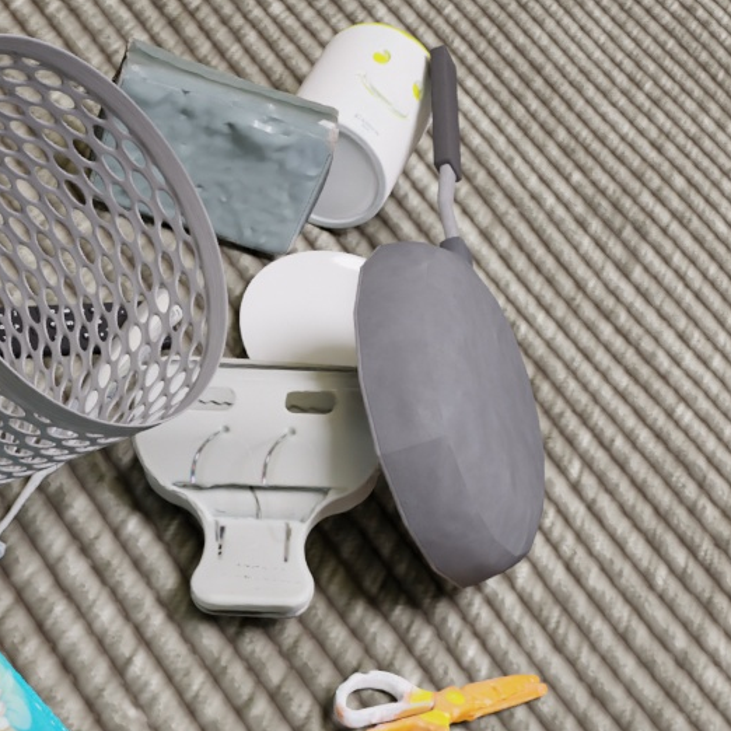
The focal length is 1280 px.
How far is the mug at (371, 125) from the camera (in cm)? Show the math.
Edges: (360, 23), (360, 225)
Actual span ≈ 12.5 cm
Span in the image = 225 - 23 = 202 px
Distance = focal length × actual span / span in the image = 1280 × 12.5 / 202 = 79.2 cm
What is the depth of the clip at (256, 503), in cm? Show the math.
Edges: (255, 361), (256, 617)
Actual span ≈ 12.4 cm
Span in the image = √((256 - 255)² + (617 - 361)²) = 256 px
Distance = focal length × actual span / span in the image = 1280 × 12.4 / 256 = 62.0 cm
